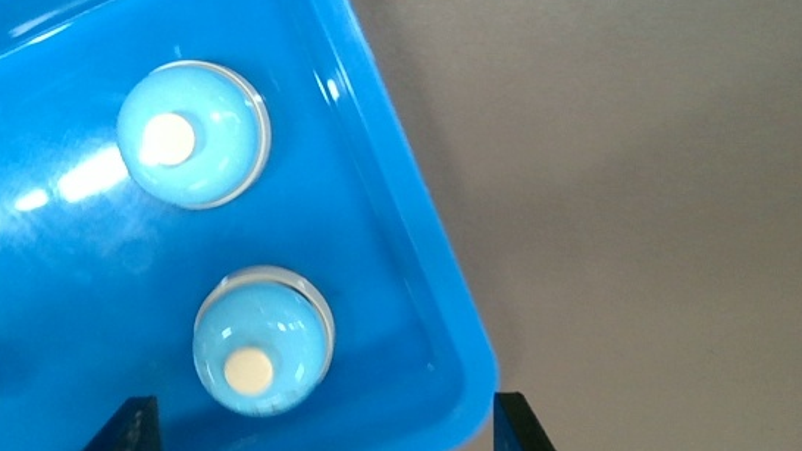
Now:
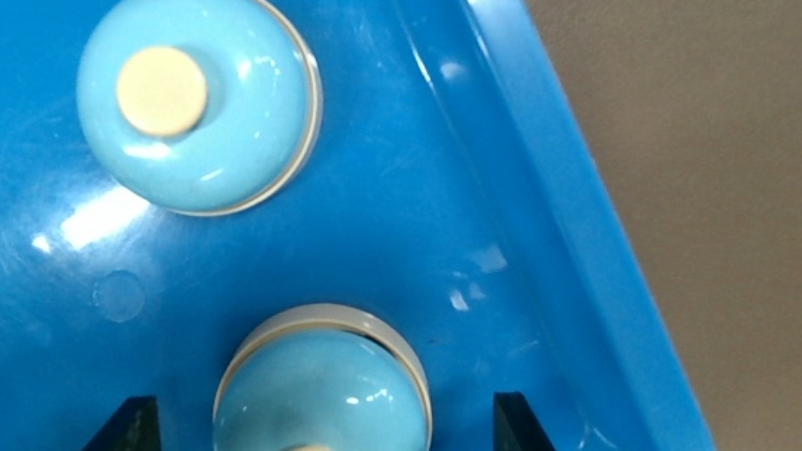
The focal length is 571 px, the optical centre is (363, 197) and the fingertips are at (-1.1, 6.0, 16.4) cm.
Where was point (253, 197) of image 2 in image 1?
[223, 197]
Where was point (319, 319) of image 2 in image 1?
[262, 275]
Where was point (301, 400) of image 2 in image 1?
[246, 323]
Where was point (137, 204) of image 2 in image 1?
[149, 197]
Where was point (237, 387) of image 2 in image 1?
[208, 313]
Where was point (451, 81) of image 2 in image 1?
[347, 123]
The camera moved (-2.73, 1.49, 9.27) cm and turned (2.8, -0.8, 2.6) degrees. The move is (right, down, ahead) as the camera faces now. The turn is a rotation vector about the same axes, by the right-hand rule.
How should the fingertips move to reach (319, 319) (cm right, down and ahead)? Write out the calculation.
In image 1: (262, 275)
Lens distortion: small
With the camera's turn undone = (262, 275) rotated by (-2.8, 0.8, -2.6) degrees = (274, 308)
Disparity in x = 274 - 319 = -45 px
Pixels from centre = 274 - 363 = -89 px
Depth = (focal length * move right - pixels from centre * move ahead) / disparity = (571 * (-2.73) - (-89) * 9.27) / (-45) = (-1558.83 - (-825.03)) / (-45) = -733.8 / (-45) = 16.3 cm
Right of the camera = (x - centre x) * depth / focal length = (319 - 363) * 16.3 / 571 = -1.3 cm
Down from the camera = (y - centre y) * depth / focal length = (319 - 197) * 16.3 / 571 = 3.5 cm
From the fingertips = (right, down, depth) - fingertips = (-1.3, 3.5, 16.3) - (-1.1, 6.0, 16.4) = (-0.2, -2.5, -0.1) cm
Would closing now pinch that exact spot? no
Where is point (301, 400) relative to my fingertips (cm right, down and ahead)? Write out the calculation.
In image 1: (246, 323)
Lens distortion: small
With the camera's turn undone = (246, 323) rotated by (-2.8, 0.8, -2.6) degrees = (259, 357)
Disparity in y = 357 - 400 = -43 px
Pixels from centre = 357 - 197 = 160 px
Depth = (focal length * move down - pixels from centre * move ahead) / disparity = (571 * 1.49 - 160 * 9.27) / (-43) = (850.79 - 1483.2) / (-43) = -632.41 / (-43) = 14.7 cm
Right of the camera = (x - centre x) * depth / focal length = (301 - 363) * 14.7 / 571 = -1.6 cm
Down from the camera = (y - centre y) * depth / focal length = (400 - 197) * 14.7 / 571 = 5.2 cm
From the fingertips = (right, down, depth) - fingertips = (-1.6, 5.2, 14.7) - (-1.1, 6.0, 16.4) = (-0.5, -0.8, -1.7) cm
Would closing now pinch that exact spot? yes
